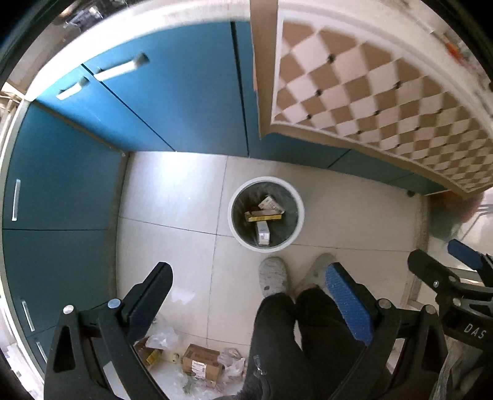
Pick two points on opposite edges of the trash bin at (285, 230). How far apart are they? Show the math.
True span ≈ 24.8 cm
Opposite edges: (228, 214), (304, 214)
Span in pixels = 304 - 228 = 76 px
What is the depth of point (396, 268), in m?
0.807
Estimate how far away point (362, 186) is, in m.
0.853
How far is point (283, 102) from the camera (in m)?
0.291
